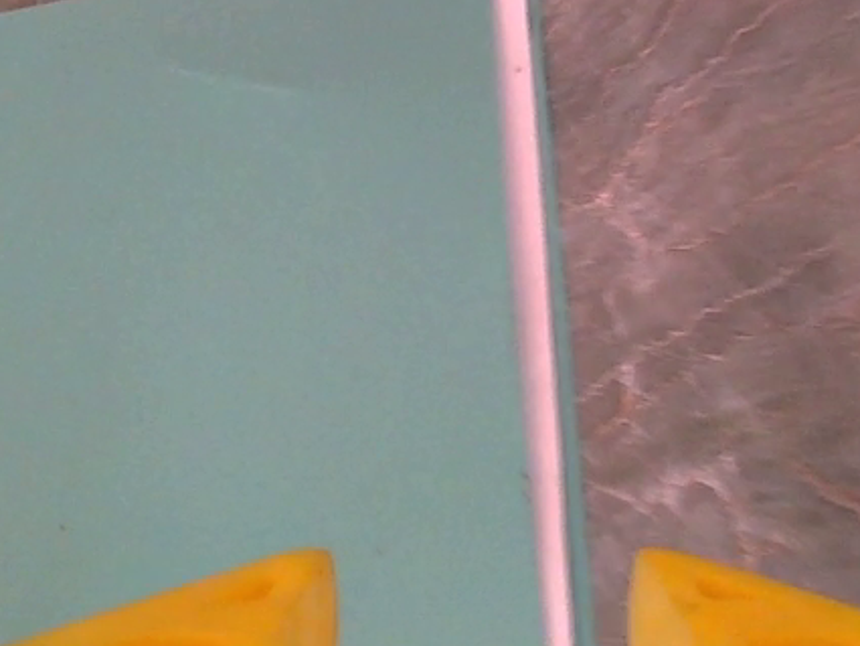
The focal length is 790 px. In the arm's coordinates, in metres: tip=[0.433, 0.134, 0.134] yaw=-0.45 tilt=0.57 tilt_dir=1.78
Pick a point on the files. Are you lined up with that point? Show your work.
Files: pixel (529, 276)
Spot straight below the gripper: (648, 423)
Error right in the image: about -0.030 m
Error up in the image: about 0.038 m
Image right, in the arm's axes = (cos(yaw), sin(yaw)) = (cos(-0.45), sin(-0.45)) = (0.900, -0.435)
Image up, in the arm's axes = (-sin(yaw), cos(yaw)) = (0.435, 0.900)
Move = error right * image right + error up * image up = -0.030 * (0.900, -0.435) + 0.038 * (0.435, 0.900) = (-0.010, 0.047) m
Goal = tip + move = (0.433, 0.134) + (-0.010, 0.047) = (0.423, 0.181) m
Distance to move = sqrt((-0.010)^2 + 0.047^2) = 0.048 m
Lined up (within 0.02 m)? 0.048 >= 0.02, so no
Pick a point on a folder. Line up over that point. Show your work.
Folder: pixel (211, 276)
Spot straight below the gripper: (648, 423)
Error right in the image: about -0.130 m
Error up in the image: about 0.037 m
Image right, in the arm's axes = (cos(yaw), sin(yaw)) = (cos(-0.45), sin(-0.45)) = (0.900, -0.435)
Image up, in the arm's axes = (-sin(yaw), cos(yaw)) = (0.435, 0.900)
Move = error right * image right + error up * image up = -0.130 * (0.900, -0.435) + 0.037 * (0.435, 0.900) = (-0.101, 0.090) m
Goal = tip + move = (0.433, 0.134) + (-0.101, 0.090) = (0.332, 0.224) m
Distance to move = sqrt((-0.101)^2 + 0.090^2) = 0.135 m
Already lined up (within 0.02 m)? 0.135 >= 0.02, so no
